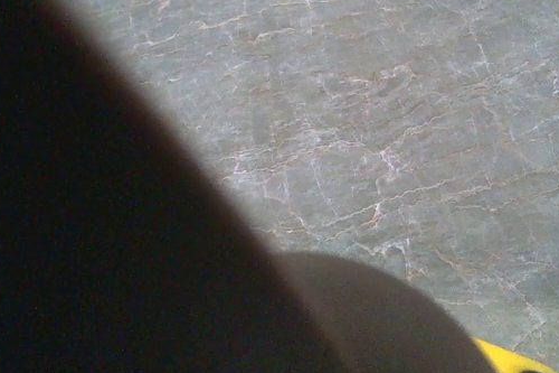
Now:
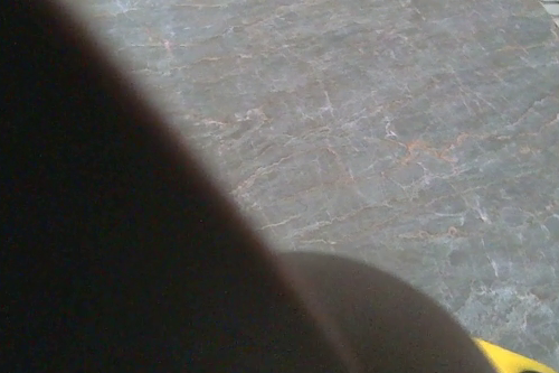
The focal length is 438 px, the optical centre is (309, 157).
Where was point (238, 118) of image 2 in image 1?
[384, 75]
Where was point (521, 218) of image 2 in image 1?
out of view
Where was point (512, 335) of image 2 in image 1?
out of view
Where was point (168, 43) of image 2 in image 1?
[308, 0]
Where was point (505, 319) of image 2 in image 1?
out of view
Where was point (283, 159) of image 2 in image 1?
[434, 119]
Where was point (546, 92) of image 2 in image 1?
out of view
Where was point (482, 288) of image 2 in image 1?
out of view
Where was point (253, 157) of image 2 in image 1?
[401, 116]
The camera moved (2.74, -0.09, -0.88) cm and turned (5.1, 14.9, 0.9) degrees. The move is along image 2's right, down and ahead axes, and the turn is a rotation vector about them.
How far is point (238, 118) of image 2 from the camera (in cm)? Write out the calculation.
Match in image 1: (384, 75)
Lens distortion: small
Corrected for the turn = (384, 75) rotated by (-5.1, -14.9, -0.9) degrees = (268, 115)
Parallax in x = 268 - 238 = 30 px
Pixels from centre = 268 - 309 = -41 px
Depth = (focal length * move right - pixels from centre * move ahead) / parallax = (438 * 2.74 - (-41) * (-0.88)) / 30 = (1200.12 - 36.08) / 30 = 1164.04 / 30 = 38.8 cm
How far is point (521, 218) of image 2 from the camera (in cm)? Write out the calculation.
Match in image 1: out of view, so can't triangulate
Estimated depth ≈ 33.2 cm
